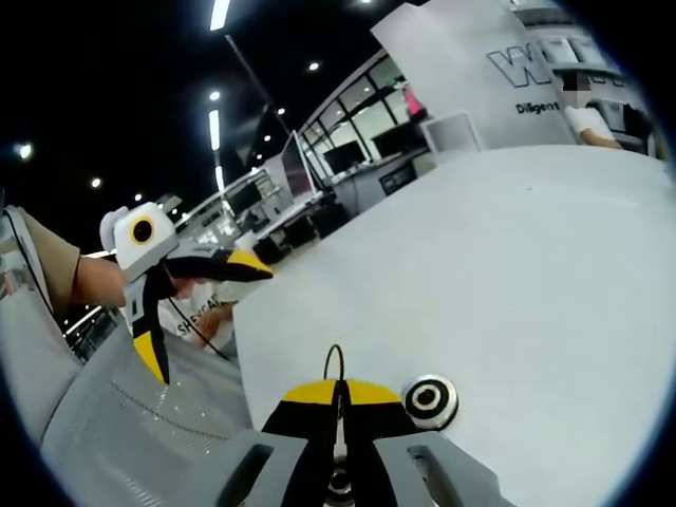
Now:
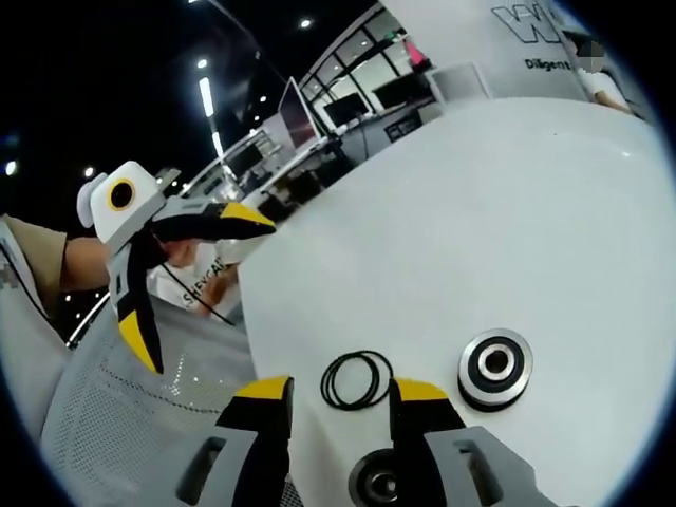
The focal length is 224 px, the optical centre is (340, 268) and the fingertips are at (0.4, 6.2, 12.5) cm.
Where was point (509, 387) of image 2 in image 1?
[434, 416]
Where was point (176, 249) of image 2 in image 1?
[184, 285]
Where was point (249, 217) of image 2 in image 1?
[251, 263]
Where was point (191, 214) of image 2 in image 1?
[202, 257]
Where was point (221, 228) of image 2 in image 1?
[226, 271]
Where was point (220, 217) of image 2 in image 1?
[227, 261]
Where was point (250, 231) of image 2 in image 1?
[251, 276]
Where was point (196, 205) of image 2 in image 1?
[207, 249]
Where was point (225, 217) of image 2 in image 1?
[231, 262]
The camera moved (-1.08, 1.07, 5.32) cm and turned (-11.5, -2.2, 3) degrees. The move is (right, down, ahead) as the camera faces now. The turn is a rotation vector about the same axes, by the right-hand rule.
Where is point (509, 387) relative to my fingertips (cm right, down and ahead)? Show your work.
In image 1: (434, 416)
Lens distortion: too large to triangulate
Estimated depth ≈ 7.2 cm
Right of the camera ≈ 8.1 cm
Down from the camera ≈ 5.7 cm
From the fingertips = (right, down, depth) - fingertips = (8.1, 5.7, 7.2) - (0.4, 6.2, 12.5) = (7.7, -0.5, -5.3) cm
Would the fingertips close on that exact spot? no
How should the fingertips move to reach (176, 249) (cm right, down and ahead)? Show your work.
In image 1: (184, 285)
Lens distortion: too large to triangulate
Estimated depth ≈ 19.3 cm
Right of the camera ≈ -17.6 cm
Down from the camera ≈ -2.0 cm
From the fingertips = (right, down, depth) - fingertips = (-17.6, -2.0, 19.3) - (0.4, 6.2, 12.5) = (-18.0, -8.2, 6.8) cm
Would the fingertips close on that exact spot? no
